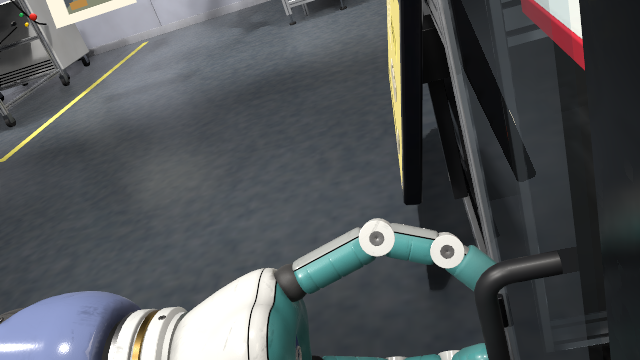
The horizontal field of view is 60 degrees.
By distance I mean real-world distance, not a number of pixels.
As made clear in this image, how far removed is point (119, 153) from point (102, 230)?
725 millimetres

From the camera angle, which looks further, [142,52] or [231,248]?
[142,52]

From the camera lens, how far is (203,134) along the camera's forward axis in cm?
236.8

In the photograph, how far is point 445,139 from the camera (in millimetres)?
1129

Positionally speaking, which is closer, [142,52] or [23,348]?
[23,348]

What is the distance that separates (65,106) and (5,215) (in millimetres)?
1617

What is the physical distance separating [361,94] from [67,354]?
2005 millimetres

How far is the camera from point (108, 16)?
503.9cm

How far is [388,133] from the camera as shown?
71.73 inches

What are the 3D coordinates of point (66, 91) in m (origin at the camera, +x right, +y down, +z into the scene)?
(-1.868, -0.652, 4.124)

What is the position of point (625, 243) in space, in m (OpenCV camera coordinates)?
(0.086, 0.018, 0.157)

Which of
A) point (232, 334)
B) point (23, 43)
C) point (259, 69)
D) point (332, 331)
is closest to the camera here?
point (232, 334)

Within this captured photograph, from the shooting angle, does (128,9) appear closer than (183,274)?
No

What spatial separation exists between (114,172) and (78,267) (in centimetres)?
69.9

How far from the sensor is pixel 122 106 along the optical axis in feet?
10.553

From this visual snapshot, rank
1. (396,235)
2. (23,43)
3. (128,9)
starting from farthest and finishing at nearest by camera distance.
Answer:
(128,9)
(23,43)
(396,235)

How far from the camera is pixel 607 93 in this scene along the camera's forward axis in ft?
0.467

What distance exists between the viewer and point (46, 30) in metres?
4.280

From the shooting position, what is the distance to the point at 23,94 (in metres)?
3.785

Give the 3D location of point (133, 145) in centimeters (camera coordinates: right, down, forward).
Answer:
(-84.3, -15.6, 253.1)

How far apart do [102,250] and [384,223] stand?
1.626m

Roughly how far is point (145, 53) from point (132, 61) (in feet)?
0.561

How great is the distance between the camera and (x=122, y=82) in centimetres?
379.2
